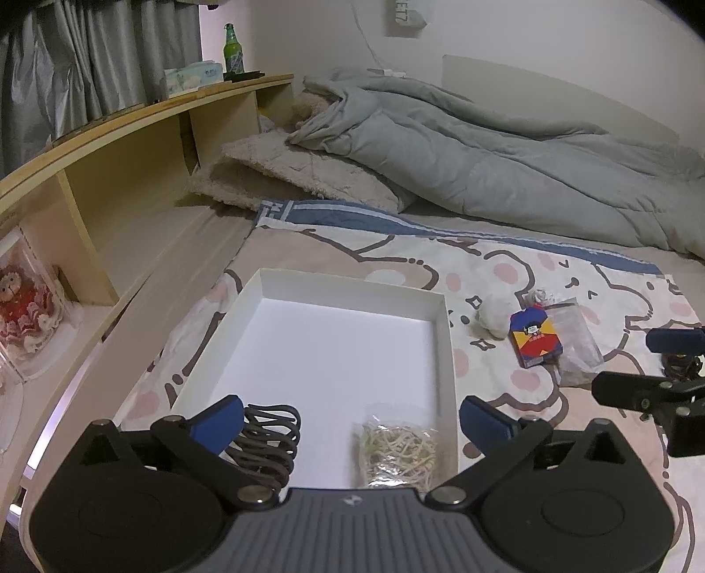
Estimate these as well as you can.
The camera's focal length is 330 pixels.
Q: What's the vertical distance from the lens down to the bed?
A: about 31.7 cm
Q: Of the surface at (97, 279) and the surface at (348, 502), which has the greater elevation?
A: the surface at (348, 502)
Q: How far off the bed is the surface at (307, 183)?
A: about 8.2 cm
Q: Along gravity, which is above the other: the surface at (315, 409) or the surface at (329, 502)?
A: the surface at (329, 502)
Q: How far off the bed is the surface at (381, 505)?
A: about 25.0 cm
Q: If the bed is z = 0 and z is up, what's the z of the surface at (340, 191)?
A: about 6.3 cm
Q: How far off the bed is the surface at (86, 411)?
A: about 0.0 cm
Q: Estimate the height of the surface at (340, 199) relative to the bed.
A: about 4.8 cm
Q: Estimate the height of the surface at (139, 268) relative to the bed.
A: about 2.2 cm
